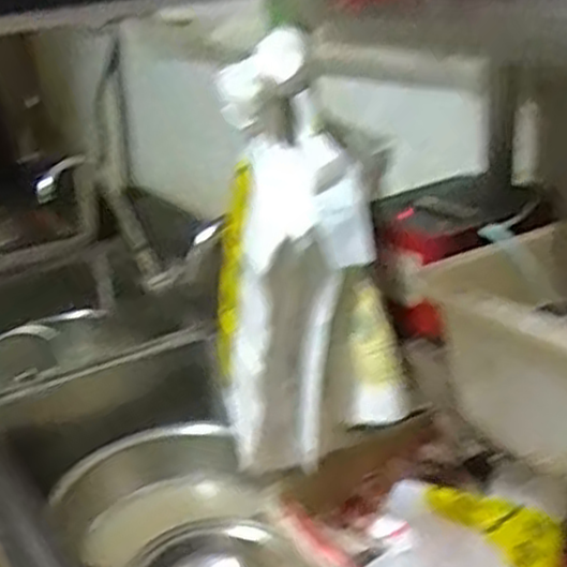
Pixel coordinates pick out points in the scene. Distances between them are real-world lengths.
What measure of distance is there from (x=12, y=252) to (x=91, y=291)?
0.270 metres

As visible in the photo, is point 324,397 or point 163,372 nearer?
point 324,397

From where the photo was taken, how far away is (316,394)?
739 millimetres

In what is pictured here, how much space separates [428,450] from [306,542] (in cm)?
17.8

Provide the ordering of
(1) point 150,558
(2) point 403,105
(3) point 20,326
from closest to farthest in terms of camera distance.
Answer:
(1) point 150,558 < (2) point 403,105 < (3) point 20,326

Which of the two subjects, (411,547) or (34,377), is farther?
(34,377)

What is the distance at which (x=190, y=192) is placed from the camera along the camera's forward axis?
6.200ft

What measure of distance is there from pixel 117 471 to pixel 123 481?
0.022 metres

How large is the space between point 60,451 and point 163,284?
40.3 cm

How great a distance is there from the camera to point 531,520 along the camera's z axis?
25.05 inches

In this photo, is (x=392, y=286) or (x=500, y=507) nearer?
(x=500, y=507)

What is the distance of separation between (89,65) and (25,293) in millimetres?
513

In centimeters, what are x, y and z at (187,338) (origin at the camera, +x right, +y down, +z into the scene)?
(-16.7, 9.5, 146.0)

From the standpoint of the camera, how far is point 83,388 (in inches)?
55.97

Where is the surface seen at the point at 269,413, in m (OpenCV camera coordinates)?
(-0.012, 0.115, 0.742)

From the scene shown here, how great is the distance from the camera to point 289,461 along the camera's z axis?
757mm

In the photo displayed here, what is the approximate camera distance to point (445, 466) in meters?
0.833

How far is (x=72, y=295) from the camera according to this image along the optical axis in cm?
175.3

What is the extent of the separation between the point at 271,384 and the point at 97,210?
1383 millimetres

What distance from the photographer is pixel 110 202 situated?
1.938 meters

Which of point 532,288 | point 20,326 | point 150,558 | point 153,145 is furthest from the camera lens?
point 153,145

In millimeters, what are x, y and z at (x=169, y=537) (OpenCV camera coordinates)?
(-111, 247, 811)

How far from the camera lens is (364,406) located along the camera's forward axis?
73.1cm
